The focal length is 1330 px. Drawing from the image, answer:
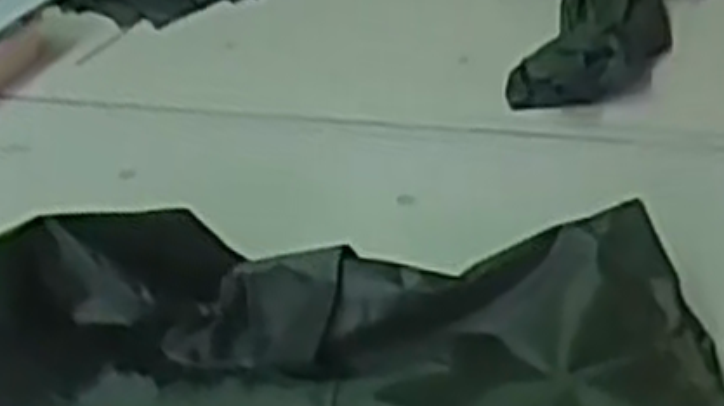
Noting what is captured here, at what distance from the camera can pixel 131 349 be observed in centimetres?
77.6

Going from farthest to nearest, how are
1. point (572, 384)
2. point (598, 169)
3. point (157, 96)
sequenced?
point (157, 96) → point (598, 169) → point (572, 384)

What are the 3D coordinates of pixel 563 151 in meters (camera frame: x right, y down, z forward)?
(0.150, -0.039, 1.009)

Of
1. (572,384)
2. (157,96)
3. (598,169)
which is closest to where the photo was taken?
(572,384)

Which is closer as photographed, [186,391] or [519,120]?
[186,391]

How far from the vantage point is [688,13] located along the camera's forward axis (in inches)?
47.56

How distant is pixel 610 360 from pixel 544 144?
297 millimetres

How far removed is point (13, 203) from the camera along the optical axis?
1.089 metres

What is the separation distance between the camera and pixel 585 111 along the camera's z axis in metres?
1.062

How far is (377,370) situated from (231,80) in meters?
0.442

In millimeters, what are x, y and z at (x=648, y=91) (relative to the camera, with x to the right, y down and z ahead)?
(239, -94, 1131)

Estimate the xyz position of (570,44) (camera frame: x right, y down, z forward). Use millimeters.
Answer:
(167, -128, 1082)

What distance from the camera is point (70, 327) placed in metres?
0.771

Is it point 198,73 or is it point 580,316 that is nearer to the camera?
point 580,316

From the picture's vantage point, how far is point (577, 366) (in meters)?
0.750

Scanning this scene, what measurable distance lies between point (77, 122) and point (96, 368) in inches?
15.88

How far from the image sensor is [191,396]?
757 mm

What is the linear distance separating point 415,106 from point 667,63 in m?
0.242

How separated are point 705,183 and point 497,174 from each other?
0.152m

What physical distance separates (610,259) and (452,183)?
0.859 feet

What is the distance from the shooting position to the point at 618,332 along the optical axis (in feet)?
2.472

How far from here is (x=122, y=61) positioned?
3.813ft

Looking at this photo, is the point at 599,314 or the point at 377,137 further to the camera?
the point at 377,137
